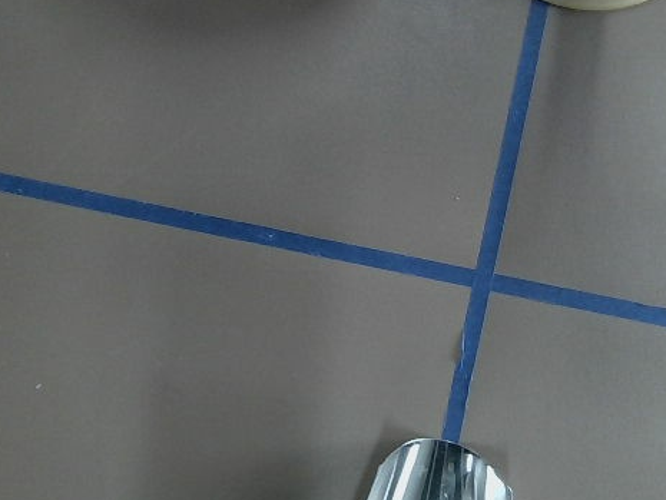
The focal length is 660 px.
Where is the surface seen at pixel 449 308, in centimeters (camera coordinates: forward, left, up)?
(35.7, -6.3, -3.2)

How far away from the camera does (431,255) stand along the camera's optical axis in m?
0.359

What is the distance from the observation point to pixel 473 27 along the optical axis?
0.367m

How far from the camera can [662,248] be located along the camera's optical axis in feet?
1.154

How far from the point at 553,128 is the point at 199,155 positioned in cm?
19.5

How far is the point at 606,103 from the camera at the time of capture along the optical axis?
0.360m

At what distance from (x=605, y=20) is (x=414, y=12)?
0.347ft

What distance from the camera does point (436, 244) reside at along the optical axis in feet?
1.180

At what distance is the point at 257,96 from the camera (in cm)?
37.1

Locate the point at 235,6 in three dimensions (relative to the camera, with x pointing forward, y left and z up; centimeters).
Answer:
(37.6, 5.3, 13.4)

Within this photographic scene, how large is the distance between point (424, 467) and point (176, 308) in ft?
0.518

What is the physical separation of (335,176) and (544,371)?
0.512ft

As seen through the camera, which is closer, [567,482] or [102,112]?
[567,482]

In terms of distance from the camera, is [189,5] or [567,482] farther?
[189,5]

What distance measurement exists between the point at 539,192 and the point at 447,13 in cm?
11.1

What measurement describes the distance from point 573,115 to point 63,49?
28.3 centimetres

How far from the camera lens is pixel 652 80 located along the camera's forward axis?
35.9 centimetres

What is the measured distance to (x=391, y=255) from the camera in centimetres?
36.1

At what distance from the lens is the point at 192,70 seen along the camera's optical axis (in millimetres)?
375

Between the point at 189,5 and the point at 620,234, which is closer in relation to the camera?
the point at 620,234

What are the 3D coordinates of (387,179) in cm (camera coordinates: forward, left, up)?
(36.4, -3.0, 3.8)
